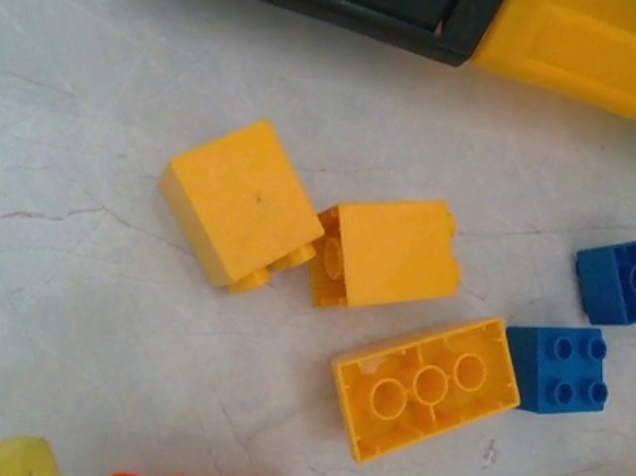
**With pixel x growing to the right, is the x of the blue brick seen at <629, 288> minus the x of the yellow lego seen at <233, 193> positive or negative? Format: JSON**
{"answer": "positive"}

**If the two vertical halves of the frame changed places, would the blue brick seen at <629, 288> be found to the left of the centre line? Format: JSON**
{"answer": "yes"}

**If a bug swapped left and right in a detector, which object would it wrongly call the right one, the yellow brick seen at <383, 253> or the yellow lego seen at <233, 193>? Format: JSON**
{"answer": "the yellow lego"}

